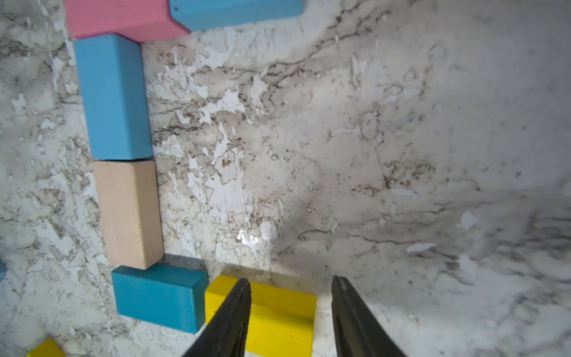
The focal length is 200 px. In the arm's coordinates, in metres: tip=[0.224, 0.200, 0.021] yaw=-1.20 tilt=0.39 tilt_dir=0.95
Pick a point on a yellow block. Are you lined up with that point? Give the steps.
Yellow block: pixel (278, 321)
Where the gripper would land: (294, 271)
Error right in the picture ≈ -0.004 m
Error up in the picture ≈ -0.017 m
Picture right, in the arm's axes = (cos(yaw), sin(yaw)) = (cos(-1.20), sin(-1.20)) = (0.362, -0.932)
Picture up, in the arm's axes = (-sin(yaw), cos(yaw)) = (0.932, 0.362)
Move = error right * picture right + error up * picture up = -0.004 * (0.362, -0.932) + (-0.017) * (0.932, 0.362) = (-0.017, -0.002) m
New position = tip + move = (0.224, 0.200) + (-0.017, -0.002) = (0.207, 0.198) m
Distance to move = sqrt((-0.017)^2 + (-0.002)^2) = 0.017 m
Lined up (within 0.02 m)? 0.017 < 0.02, so yes
